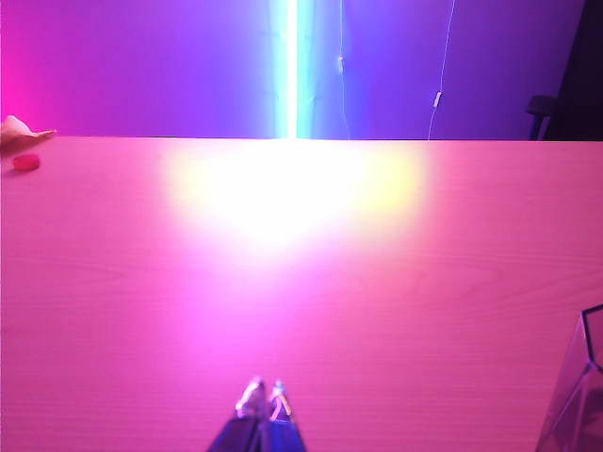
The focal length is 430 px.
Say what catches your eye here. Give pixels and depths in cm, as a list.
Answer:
- small red cap (25, 163): 59.7 cm

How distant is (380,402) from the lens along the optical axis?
0.270m

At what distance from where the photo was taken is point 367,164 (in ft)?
2.070

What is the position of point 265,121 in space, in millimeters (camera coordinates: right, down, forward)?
(-201, -483, 1944)

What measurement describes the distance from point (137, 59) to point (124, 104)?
0.676ft

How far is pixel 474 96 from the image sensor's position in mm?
1912

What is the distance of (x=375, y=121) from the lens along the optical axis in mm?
1985

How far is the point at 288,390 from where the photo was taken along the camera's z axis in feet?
0.908

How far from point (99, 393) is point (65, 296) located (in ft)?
0.391

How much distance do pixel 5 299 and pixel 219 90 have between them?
5.401ft

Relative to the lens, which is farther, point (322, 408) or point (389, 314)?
point (389, 314)

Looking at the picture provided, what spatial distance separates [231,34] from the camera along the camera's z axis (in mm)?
1734

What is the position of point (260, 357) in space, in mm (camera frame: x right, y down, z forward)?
(-34, 92, 301)

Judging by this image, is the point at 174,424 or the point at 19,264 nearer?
the point at 174,424

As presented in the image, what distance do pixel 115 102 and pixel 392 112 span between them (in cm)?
122.8

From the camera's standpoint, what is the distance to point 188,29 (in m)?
1.709

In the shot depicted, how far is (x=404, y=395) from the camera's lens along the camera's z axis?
0.275 meters

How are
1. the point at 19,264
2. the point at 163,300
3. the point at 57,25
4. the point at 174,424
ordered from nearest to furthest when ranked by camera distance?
1. the point at 174,424
2. the point at 163,300
3. the point at 19,264
4. the point at 57,25
